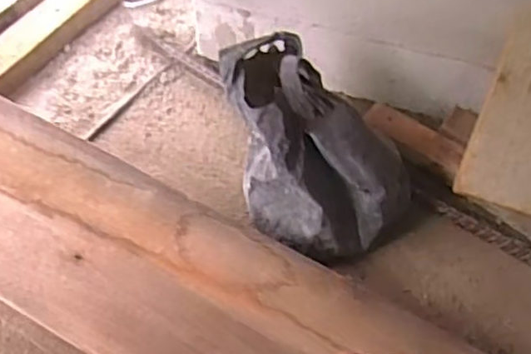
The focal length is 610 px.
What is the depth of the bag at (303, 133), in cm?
61.8
